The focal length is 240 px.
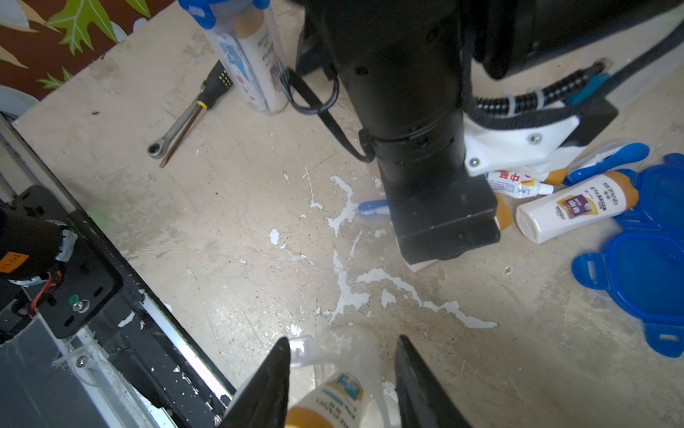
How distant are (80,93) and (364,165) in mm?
467

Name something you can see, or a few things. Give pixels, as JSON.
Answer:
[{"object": "clear tumbler", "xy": [352, 352]}]

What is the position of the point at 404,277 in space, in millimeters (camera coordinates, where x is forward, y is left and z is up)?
(256, -69, -64)

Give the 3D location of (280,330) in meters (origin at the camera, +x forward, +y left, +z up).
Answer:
(0.247, 0.061, -0.112)

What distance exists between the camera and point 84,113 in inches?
14.45

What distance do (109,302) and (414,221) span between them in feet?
1.095

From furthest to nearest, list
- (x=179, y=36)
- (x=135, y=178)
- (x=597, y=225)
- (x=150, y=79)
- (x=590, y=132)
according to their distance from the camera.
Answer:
(x=179, y=36), (x=150, y=79), (x=135, y=178), (x=597, y=225), (x=590, y=132)

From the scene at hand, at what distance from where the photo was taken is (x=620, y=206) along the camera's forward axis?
0.805 feet

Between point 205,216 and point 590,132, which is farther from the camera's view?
point 205,216

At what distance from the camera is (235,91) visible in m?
0.362

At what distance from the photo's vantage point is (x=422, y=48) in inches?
3.54

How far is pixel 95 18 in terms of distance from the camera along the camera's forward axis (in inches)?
16.65

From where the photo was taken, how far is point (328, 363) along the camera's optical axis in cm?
23.2

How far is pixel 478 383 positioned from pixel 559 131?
0.676 ft

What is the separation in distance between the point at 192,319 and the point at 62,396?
13.2 centimetres

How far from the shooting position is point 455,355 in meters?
0.229

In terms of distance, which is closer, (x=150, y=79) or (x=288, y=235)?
(x=288, y=235)

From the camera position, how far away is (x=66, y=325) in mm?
253
